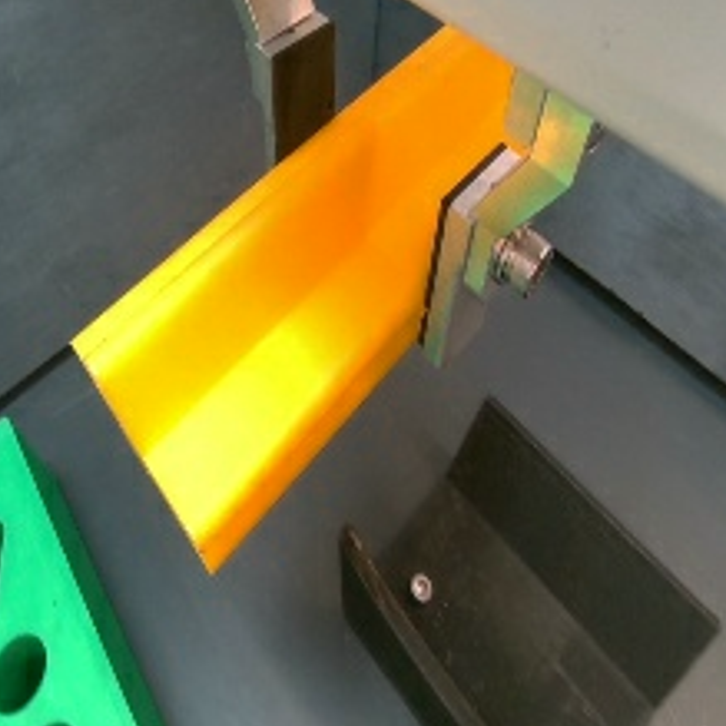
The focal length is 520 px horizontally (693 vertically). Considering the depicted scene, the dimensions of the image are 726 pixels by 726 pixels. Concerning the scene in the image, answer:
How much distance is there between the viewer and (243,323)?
0.461ft

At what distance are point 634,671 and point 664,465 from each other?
96 millimetres

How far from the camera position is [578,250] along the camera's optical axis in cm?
34.7

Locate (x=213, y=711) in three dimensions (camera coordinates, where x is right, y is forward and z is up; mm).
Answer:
(-69, 235, -121)

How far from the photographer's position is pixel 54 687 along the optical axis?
19.2cm

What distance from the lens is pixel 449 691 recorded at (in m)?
0.189

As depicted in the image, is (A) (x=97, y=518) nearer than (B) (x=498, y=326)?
Yes

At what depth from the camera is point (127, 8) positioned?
0.325 meters

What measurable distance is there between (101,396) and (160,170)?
119 mm

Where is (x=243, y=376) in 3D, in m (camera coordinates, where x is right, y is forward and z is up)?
(-0.033, 0.140, -0.003)

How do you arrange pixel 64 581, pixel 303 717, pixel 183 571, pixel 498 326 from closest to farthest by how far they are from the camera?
1. pixel 64 581
2. pixel 303 717
3. pixel 183 571
4. pixel 498 326

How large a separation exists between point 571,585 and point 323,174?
0.630 feet

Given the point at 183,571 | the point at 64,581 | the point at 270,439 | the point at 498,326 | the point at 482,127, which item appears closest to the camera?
the point at 270,439

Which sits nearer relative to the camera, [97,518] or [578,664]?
[578,664]

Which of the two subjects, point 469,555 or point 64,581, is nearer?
point 64,581

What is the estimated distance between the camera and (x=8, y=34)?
11.52 inches

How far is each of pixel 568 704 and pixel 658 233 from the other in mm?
215

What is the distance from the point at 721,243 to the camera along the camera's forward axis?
0.309 metres

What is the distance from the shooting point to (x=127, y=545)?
0.883ft

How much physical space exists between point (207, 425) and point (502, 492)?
0.586ft

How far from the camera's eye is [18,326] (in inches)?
11.91

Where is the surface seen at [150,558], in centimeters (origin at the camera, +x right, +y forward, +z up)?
(-11.2, 26.7, -7.7)

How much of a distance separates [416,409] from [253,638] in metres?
0.130
